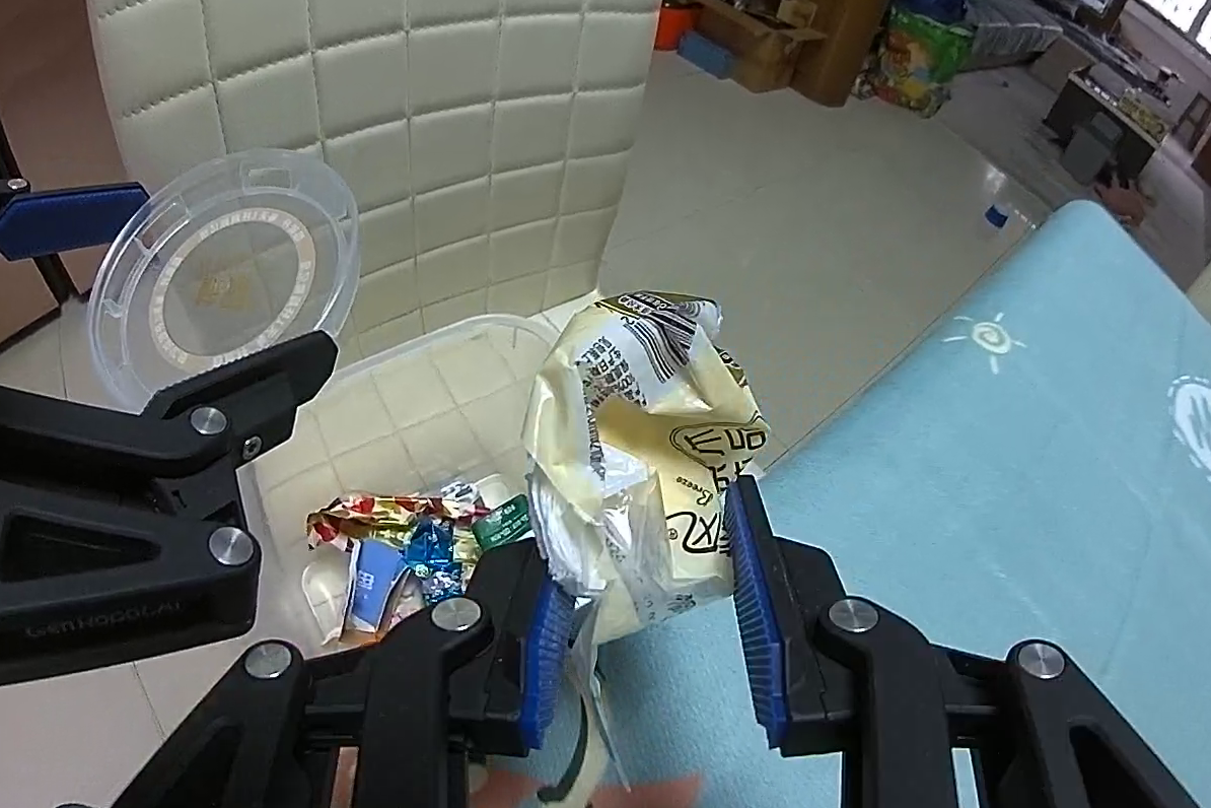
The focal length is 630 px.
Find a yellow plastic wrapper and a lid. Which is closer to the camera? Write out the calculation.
Yellow plastic wrapper: at (642, 415), depth ≈ 9.9 cm
Lid: at (236, 259), depth ≈ 14.6 cm
Comparison: 9.9 < 14.6
Answer: yellow plastic wrapper
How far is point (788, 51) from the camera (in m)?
1.935
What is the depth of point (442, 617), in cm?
7.5
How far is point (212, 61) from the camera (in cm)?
25.5
